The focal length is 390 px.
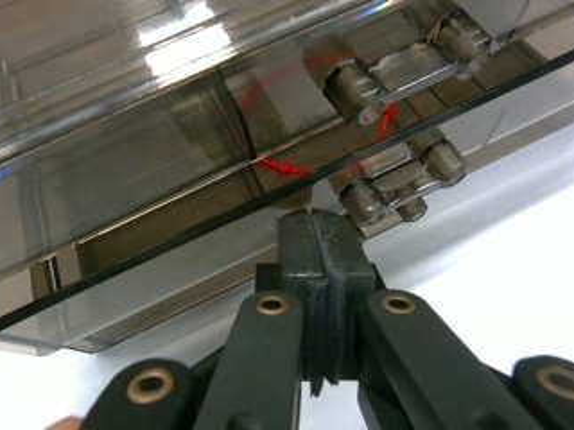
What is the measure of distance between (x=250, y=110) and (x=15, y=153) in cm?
4.2

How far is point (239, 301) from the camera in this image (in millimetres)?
150

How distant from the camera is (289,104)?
0.268 ft

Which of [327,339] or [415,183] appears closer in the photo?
[327,339]

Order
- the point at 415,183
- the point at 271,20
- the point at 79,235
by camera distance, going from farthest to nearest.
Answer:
the point at 415,183, the point at 79,235, the point at 271,20

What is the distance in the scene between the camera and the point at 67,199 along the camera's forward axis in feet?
0.249

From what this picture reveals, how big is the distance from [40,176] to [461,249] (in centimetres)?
14.2

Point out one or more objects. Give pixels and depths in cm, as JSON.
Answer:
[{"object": "smoky box", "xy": [121, 162], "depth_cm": 7.4}]

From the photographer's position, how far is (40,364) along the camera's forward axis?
0.475 ft

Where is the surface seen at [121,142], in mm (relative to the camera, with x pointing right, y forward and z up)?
(-30, 70, 13)

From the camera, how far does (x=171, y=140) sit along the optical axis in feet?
0.248

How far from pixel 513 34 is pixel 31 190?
0.115m

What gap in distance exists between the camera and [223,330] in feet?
0.480

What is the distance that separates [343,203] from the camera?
0.349ft

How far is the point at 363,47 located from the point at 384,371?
0.061 metres

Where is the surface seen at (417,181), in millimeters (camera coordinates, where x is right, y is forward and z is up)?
(36, 108, 9)

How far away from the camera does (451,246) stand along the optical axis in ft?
0.503

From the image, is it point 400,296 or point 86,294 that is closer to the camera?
point 400,296
